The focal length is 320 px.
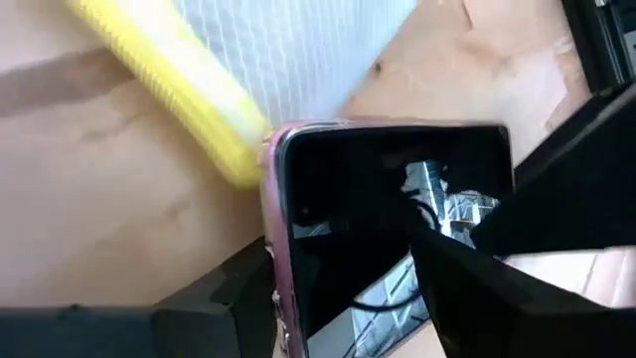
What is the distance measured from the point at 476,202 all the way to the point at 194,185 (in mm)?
109

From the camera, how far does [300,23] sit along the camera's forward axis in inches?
4.58

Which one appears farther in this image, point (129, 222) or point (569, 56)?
point (569, 56)

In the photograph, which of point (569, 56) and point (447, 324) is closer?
point (447, 324)

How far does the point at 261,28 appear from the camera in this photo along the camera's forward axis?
10.8cm

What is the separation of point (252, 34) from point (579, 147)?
0.341ft

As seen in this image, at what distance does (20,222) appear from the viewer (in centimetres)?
7.2

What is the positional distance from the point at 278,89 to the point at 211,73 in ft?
0.088

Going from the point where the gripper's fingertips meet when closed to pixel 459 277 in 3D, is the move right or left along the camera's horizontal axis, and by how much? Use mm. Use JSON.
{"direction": "right", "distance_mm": 22}

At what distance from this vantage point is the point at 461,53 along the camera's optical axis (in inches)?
7.46

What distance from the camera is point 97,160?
0.082 m

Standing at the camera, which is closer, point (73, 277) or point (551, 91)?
point (73, 277)

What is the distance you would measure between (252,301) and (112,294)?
0.041 metres

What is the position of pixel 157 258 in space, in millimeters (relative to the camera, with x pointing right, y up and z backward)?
(-44, -21, -88)

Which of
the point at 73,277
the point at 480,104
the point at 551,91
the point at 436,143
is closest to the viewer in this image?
the point at 73,277

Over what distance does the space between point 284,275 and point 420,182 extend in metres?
0.063

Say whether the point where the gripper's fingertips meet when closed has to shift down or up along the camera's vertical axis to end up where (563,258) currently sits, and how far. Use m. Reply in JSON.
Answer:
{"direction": "down", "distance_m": 0.041}

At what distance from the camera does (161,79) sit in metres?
0.082

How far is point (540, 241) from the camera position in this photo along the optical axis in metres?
0.101

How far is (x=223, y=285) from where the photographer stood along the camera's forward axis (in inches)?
2.50

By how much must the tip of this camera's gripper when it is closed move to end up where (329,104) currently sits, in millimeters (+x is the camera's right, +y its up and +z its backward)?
(-6, 47, -13)

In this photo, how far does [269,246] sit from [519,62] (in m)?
0.245

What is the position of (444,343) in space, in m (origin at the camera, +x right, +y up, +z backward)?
(0.033, -0.042, -0.083)

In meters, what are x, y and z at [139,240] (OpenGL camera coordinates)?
(-0.048, -0.016, -0.086)

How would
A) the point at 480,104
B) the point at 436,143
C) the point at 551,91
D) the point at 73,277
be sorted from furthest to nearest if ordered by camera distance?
the point at 551,91
the point at 480,104
the point at 436,143
the point at 73,277

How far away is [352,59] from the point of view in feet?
0.431

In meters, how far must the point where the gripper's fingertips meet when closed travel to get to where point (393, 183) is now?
0.023
